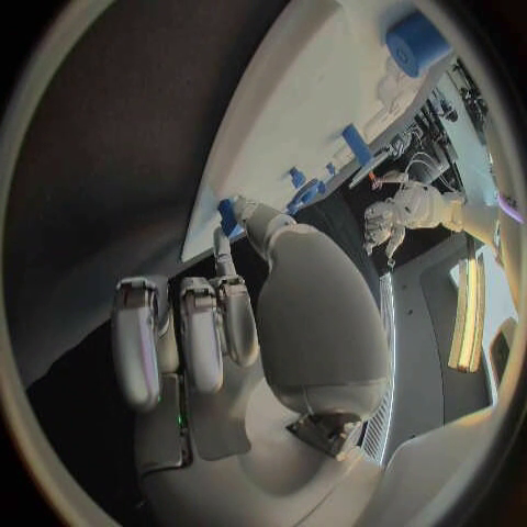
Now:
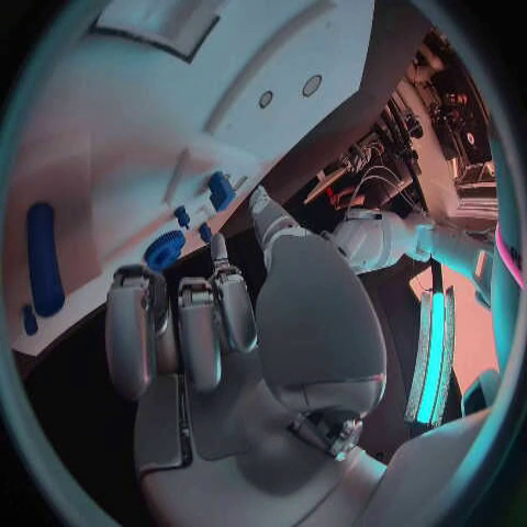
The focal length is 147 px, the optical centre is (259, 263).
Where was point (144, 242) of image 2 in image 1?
[309, 179]
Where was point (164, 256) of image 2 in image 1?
[309, 195]
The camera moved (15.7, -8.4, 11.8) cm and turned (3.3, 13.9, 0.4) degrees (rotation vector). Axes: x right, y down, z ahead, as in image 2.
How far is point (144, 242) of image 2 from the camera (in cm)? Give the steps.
Same point in image 1: (309, 179)
Lens distortion: too large to triangulate
Depth ≈ 13.5 cm
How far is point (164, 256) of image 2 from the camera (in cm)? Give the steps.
Same point in image 1: (309, 195)
Lens distortion: too large to triangulate
Depth ≈ 17.4 cm
